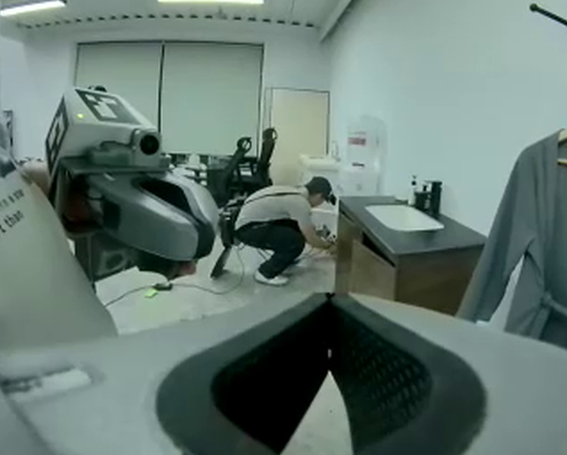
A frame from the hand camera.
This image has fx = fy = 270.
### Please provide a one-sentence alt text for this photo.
A gripper's view of a room in which a person in a dark cap crouches beside a vanity cabinet with a white sink, while another gripper-like device is visible on the left.

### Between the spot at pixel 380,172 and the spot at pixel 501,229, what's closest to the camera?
the spot at pixel 501,229

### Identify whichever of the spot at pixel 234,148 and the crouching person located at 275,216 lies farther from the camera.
the spot at pixel 234,148

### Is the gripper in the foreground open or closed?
Closed, with its tips meeting.

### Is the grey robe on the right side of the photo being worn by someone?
No, the grey robe is hanging on a hanger.

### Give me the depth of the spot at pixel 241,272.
2.25 metres

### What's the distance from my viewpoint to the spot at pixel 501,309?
0.89 metres

